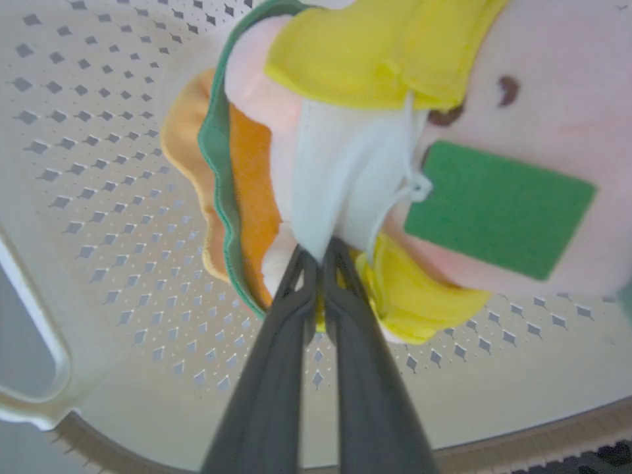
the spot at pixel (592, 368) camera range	0.129 m
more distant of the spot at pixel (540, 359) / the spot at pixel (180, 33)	The spot at pixel (180, 33)
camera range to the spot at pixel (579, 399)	0.122 m
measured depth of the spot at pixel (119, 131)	0.170 m
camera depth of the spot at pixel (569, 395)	0.125 m
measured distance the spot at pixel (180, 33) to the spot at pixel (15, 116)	0.093 m
